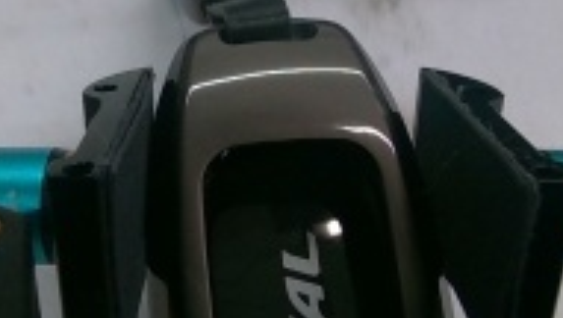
**The spot located at (299, 248) — depth in mm? Format: JSON**
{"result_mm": 93}

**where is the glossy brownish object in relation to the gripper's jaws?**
it's in between the two black jaws.

**Range to pixel (19, 257) in mm? Format: JSON**
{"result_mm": 65}

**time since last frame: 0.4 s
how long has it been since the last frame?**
0.4 s

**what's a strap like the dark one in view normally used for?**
carrying or hanging something

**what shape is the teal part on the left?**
round, like a cylinder

